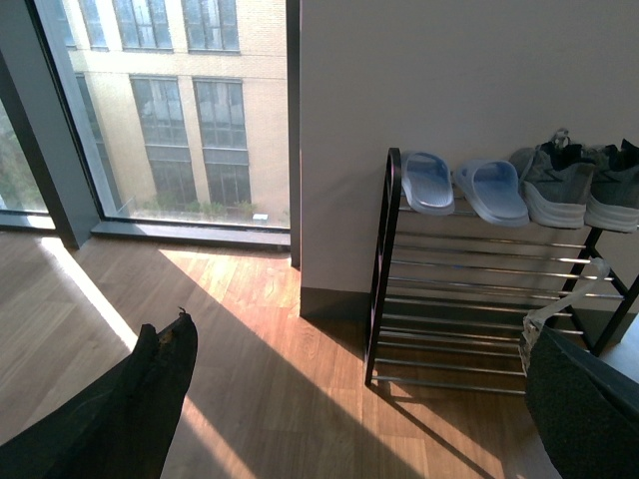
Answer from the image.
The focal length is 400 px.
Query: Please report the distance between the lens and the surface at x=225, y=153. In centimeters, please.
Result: 139.5 centimeters.
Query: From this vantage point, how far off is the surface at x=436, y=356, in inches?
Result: 39.4 inches.
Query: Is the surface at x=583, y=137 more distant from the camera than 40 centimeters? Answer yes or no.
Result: Yes.
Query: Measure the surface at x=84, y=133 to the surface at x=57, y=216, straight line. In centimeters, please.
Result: 31.5 centimeters.
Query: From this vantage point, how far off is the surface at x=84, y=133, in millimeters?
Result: 1416 millimeters.
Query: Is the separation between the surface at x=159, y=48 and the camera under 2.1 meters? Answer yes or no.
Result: Yes.
